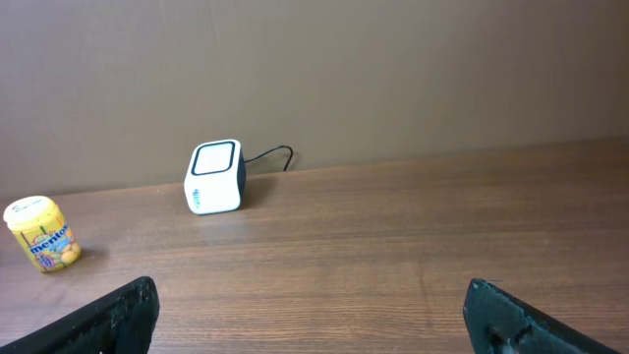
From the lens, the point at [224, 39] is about fifty-six centimetres away.
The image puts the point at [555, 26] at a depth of fifty-one centimetres.
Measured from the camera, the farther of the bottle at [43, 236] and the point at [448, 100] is the point at [448, 100].
